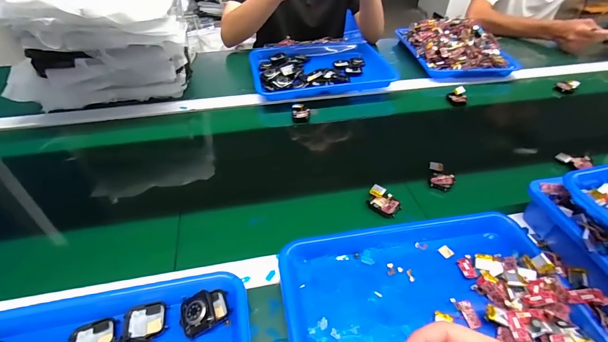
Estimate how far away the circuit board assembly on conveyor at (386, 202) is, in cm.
50.3
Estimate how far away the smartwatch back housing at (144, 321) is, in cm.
36.6
